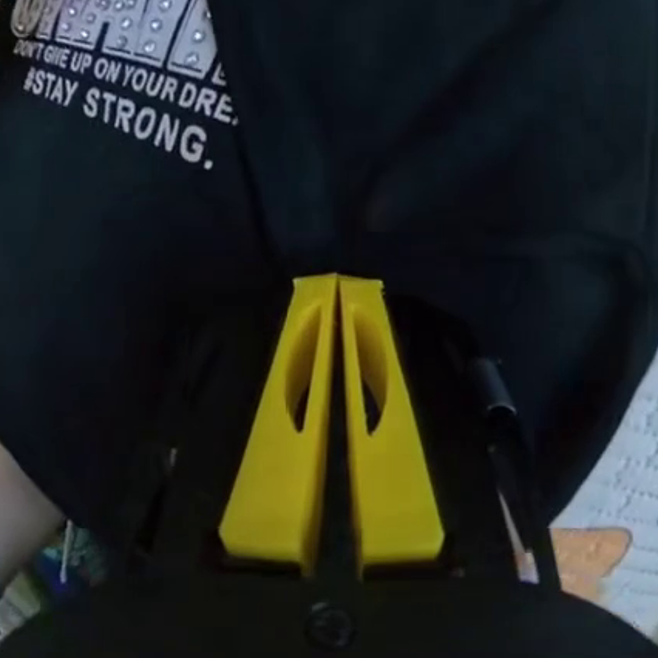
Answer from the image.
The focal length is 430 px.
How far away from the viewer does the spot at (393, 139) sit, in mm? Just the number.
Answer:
132
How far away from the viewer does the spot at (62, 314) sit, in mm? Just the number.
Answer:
216
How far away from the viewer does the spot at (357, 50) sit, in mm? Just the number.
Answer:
129
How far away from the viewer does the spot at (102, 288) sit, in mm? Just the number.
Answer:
198
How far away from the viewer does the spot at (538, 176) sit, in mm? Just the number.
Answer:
116
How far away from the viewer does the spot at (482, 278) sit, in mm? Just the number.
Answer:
131
